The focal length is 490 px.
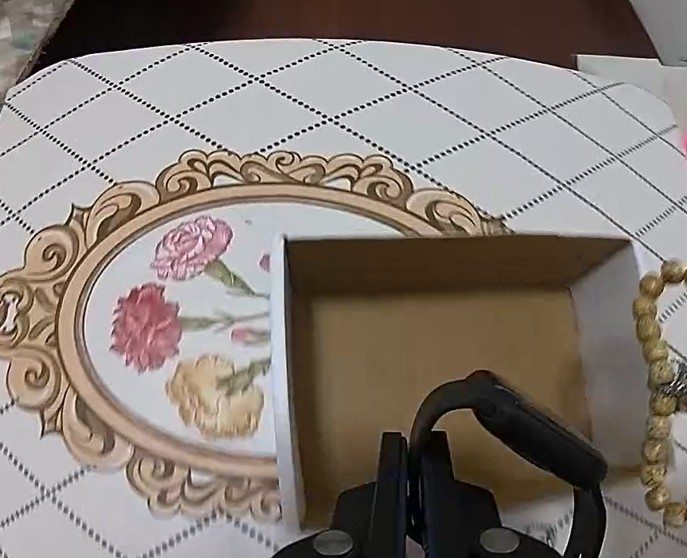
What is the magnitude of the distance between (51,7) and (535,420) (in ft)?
1.742

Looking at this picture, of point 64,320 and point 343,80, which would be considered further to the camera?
point 343,80

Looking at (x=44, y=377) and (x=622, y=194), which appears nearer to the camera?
(x=44, y=377)

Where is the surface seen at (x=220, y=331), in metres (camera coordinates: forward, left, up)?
(0.257, 0.067, -0.028)

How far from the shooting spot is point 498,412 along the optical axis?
0.093 metres

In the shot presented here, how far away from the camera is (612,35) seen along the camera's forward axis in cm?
101.8

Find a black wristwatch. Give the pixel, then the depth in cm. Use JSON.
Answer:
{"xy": [532, 422], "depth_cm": 9.1}

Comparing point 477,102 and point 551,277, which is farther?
point 477,102

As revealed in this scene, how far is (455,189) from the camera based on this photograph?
29.6 cm

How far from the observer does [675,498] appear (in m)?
0.237

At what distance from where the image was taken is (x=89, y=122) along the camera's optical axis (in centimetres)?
29.6

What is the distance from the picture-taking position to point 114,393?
0.242 meters

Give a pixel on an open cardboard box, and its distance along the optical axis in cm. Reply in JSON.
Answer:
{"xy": [444, 335], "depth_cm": 26.2}

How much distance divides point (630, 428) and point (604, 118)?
0.806 feet

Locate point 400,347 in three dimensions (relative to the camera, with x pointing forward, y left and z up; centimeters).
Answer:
(25.8, -3.0, -3.7)

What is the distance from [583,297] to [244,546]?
0.774ft

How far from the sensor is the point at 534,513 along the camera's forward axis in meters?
0.233

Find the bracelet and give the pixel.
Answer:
(667, 398)

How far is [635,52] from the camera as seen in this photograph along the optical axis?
3.177 feet

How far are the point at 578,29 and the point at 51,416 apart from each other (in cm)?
128.2

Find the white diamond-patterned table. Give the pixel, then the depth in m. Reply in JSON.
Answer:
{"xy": [325, 96], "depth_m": 0.312}
